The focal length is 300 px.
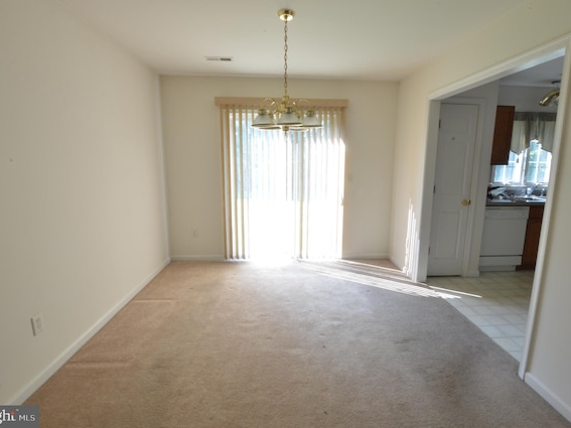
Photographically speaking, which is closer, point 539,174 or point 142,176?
point 142,176

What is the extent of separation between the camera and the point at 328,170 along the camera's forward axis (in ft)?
14.7

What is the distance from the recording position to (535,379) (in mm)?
2028

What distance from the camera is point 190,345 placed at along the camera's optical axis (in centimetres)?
254

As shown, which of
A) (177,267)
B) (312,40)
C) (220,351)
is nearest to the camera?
(220,351)

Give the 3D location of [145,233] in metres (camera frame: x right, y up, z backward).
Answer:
(-1.73, -0.24, -3.79)

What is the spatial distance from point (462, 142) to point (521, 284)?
1.95 meters

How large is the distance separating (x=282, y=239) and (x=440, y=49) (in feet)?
10.1

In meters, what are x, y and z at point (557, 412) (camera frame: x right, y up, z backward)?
(1.69, -1.24, -1.84)

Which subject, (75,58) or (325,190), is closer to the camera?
(75,58)

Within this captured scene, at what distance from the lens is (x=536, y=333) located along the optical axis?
6.63 ft

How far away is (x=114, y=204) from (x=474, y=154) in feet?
13.7

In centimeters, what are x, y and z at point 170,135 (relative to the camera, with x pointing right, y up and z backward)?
(-163, 112, -433)

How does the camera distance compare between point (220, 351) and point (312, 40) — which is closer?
point (220, 351)

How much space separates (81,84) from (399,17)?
8.70ft

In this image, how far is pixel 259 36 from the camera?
2835 millimetres

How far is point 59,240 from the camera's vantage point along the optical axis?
7.55ft

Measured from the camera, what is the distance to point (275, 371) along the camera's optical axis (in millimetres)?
2236

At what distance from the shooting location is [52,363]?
2.21 metres

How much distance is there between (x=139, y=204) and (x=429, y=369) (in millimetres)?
3365

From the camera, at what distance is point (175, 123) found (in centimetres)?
431

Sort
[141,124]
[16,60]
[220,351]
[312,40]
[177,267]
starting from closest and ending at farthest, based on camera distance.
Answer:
[16,60] → [220,351] → [312,40] → [141,124] → [177,267]

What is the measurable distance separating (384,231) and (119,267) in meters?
3.65
